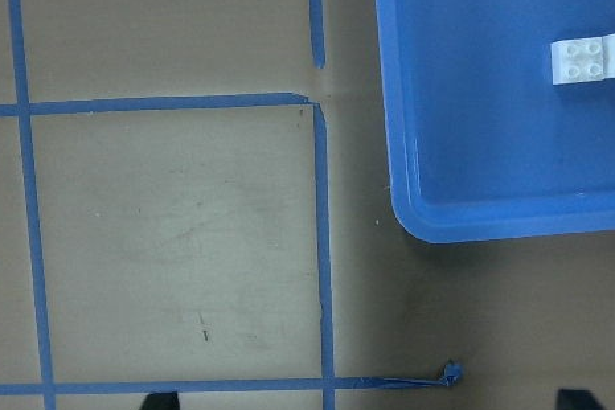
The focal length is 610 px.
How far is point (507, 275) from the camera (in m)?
0.503
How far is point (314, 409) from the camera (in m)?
0.522
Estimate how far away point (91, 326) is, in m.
0.519
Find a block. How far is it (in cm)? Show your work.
Location: (577, 58)
Opposite edges: (551, 63), (602, 58)
Size in the image = √((602 − 551)² + (63 − 58)²) = 51 px
Actual size ≈ 3.7 cm
Depth = focal length × actual size ÷ size in the image = 610 × 3.7 ÷ 51 = 44.3 cm
